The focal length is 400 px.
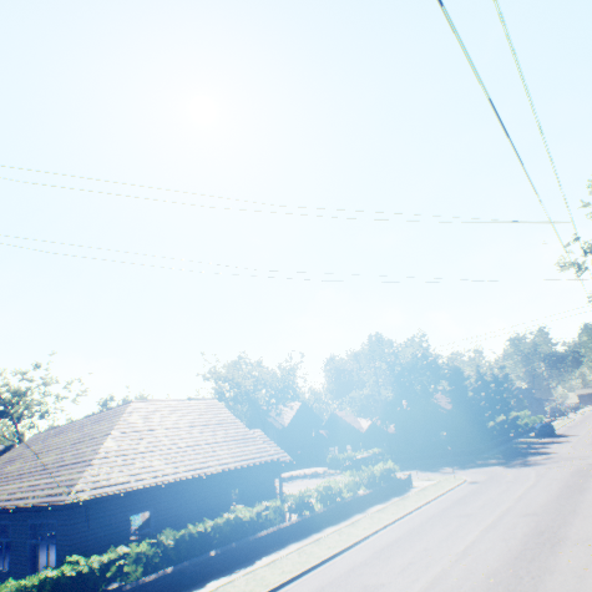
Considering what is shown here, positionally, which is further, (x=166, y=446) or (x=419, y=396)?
(x=419, y=396)

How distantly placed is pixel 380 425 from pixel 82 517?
41173 millimetres

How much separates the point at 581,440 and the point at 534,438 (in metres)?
10.1

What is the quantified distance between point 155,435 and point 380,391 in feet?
94.4

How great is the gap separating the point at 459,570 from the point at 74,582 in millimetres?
11322

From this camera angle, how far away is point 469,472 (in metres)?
27.7

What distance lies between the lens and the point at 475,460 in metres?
34.4

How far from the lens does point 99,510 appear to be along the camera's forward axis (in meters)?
14.8

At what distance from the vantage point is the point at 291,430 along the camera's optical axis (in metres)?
68.3

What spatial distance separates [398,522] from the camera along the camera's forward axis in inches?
673

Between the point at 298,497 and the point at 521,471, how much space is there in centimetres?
1589

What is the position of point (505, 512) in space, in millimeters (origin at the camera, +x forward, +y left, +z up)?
(15542, -8884, -9320)

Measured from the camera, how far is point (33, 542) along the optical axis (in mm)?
16219

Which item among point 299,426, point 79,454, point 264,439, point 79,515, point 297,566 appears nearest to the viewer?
point 297,566

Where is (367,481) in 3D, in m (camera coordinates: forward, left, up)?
(23.19, -4.39, -11.59)

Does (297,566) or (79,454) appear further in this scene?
(79,454)

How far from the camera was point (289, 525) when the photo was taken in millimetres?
17124

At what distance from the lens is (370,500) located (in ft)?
72.3

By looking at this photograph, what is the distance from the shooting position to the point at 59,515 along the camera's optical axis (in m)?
14.7

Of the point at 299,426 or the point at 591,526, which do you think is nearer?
the point at 591,526

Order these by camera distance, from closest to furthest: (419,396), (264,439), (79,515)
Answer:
(79,515) → (264,439) → (419,396)

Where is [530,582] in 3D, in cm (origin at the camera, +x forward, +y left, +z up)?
(899, -587, -725)

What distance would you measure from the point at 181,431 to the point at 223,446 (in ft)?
7.77
